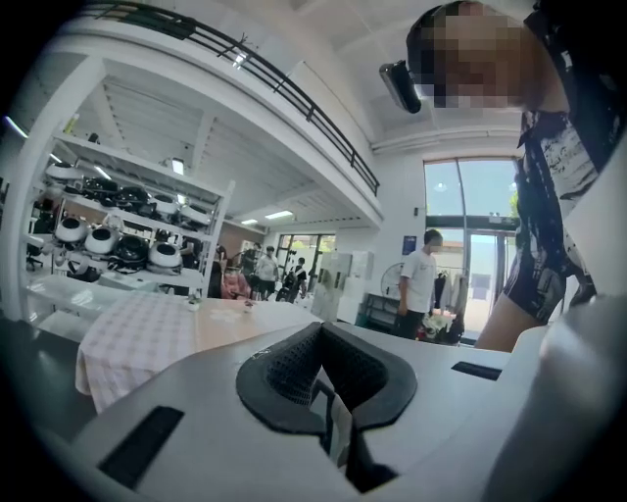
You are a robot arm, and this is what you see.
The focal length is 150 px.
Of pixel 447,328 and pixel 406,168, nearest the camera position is pixel 447,328.
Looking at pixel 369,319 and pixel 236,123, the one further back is pixel 369,319.
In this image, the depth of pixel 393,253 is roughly 3.38 m.
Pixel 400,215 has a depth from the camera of 3.45 m.
